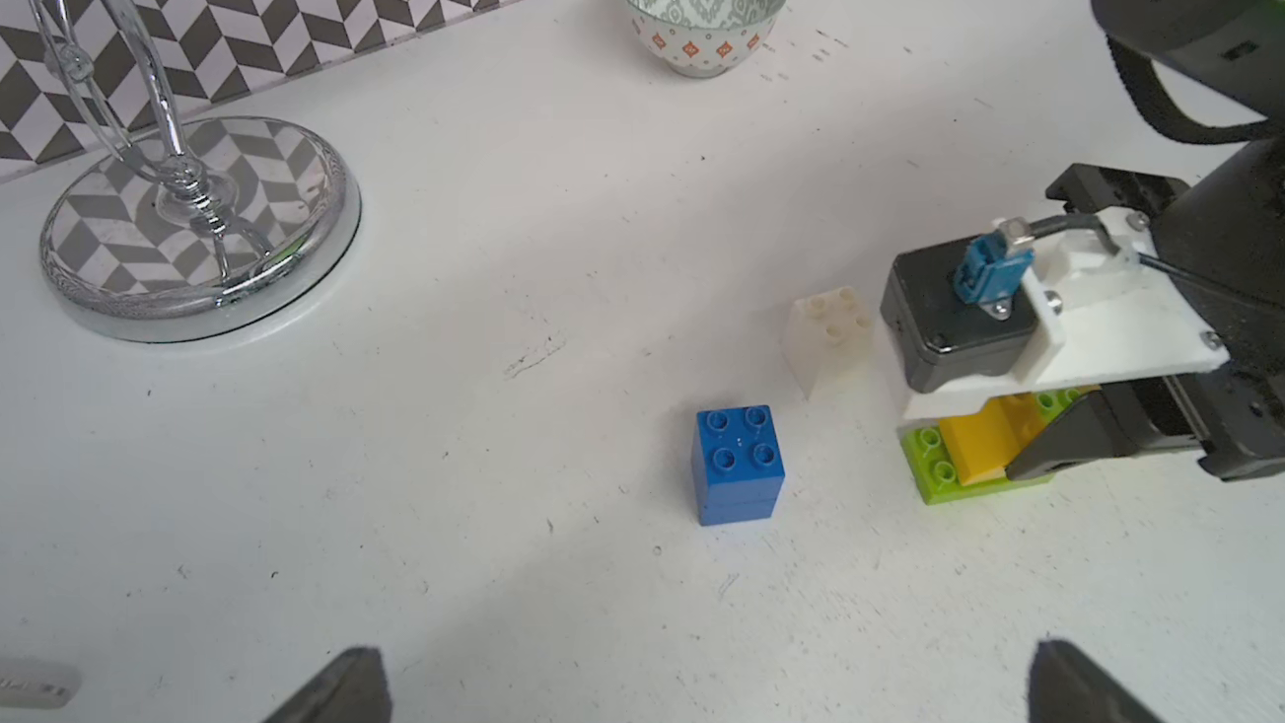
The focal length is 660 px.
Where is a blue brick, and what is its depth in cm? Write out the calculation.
Pixel: (738, 468)
Opposite edges: (692, 469), (781, 459)
Span in the image = sqrt((781 - 692)**2 + (469 - 459)**2) = 90 px
Physical span ~ 3.5 cm
Distance from the camera = focal length * physical span / span in the image = 660 * 3.5 / 90 = 25.7 cm
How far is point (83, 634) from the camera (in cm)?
23.9
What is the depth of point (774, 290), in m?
0.359
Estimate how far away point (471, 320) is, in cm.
33.4
